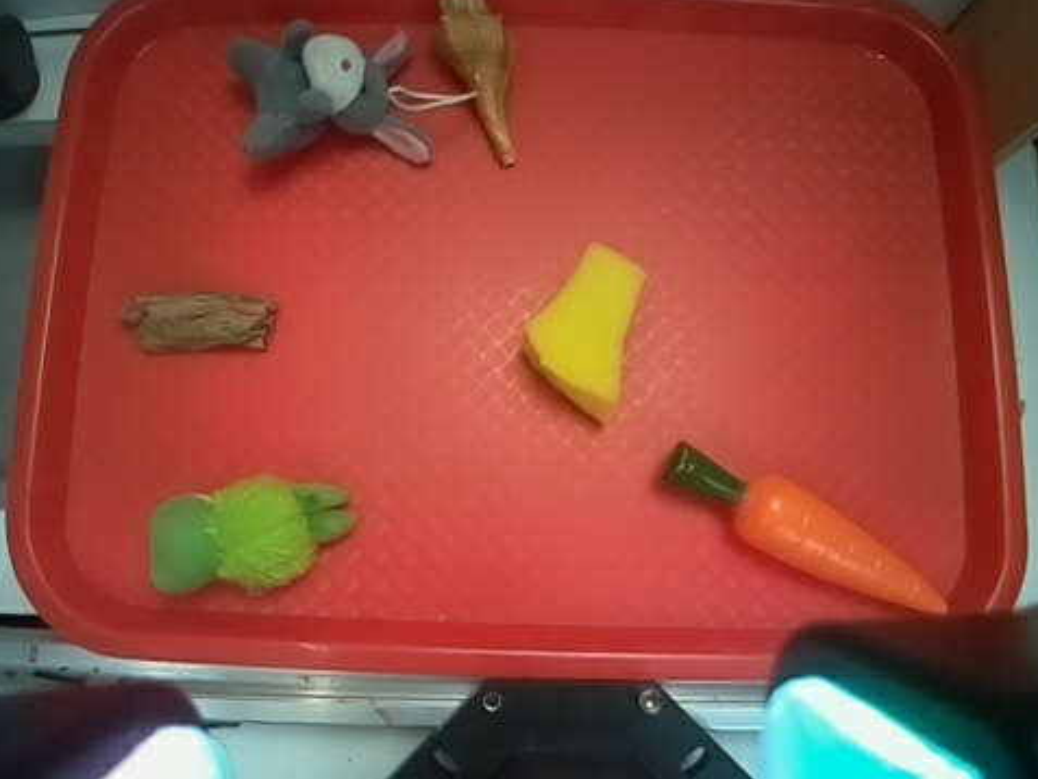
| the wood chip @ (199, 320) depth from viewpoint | 29 cm |
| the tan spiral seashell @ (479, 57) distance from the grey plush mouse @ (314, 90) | 7 cm |
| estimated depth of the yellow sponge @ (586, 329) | 27 cm |
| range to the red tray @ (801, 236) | 31 cm |
